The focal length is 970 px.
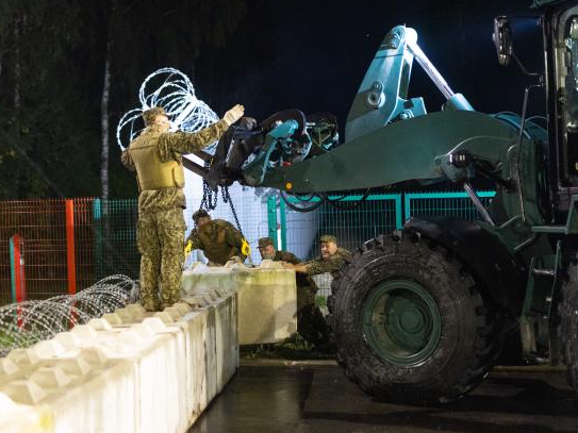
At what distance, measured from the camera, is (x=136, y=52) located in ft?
93.0

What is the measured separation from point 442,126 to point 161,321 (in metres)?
3.09

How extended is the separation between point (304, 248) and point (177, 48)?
14710 mm

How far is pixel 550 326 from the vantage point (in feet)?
23.5

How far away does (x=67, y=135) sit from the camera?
90.4 ft

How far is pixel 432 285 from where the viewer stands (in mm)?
7948

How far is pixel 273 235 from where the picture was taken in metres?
15.3

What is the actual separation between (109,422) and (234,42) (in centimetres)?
3083

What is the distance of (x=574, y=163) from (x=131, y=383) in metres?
3.86

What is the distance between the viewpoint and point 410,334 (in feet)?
27.0

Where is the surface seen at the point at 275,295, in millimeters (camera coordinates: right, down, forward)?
(-159, 902, 11105)

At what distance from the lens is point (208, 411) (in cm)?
812

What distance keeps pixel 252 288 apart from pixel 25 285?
5010mm

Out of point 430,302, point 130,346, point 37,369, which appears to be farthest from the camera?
point 430,302

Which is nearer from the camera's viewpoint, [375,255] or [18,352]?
[18,352]

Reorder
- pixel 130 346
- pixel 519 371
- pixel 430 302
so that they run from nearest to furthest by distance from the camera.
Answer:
pixel 130 346 → pixel 430 302 → pixel 519 371

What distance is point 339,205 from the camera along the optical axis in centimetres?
1339

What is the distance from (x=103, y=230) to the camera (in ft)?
51.1

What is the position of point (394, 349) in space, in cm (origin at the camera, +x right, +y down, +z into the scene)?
(90, 113, 827)

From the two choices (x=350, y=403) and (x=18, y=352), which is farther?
(x=350, y=403)

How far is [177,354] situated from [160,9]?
2280 centimetres

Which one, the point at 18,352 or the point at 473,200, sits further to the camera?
the point at 473,200

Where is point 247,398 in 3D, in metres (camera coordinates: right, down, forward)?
(-0.37, 1.63, 8.69)
